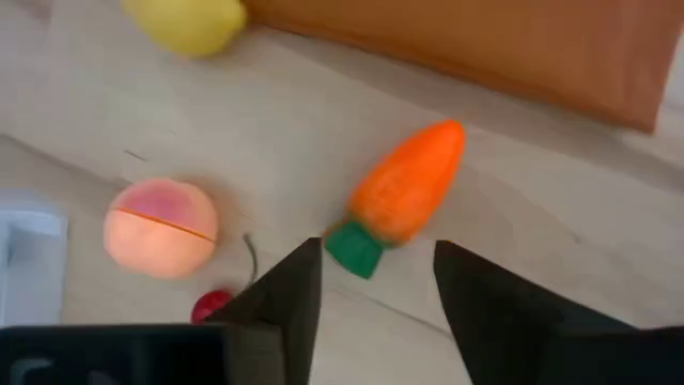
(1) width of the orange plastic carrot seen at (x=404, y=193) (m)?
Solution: 0.037 metres
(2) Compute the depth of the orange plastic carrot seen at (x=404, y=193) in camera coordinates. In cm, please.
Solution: 17.1 centimetres
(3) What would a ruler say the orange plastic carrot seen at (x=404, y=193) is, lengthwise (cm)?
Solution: 9.5 centimetres
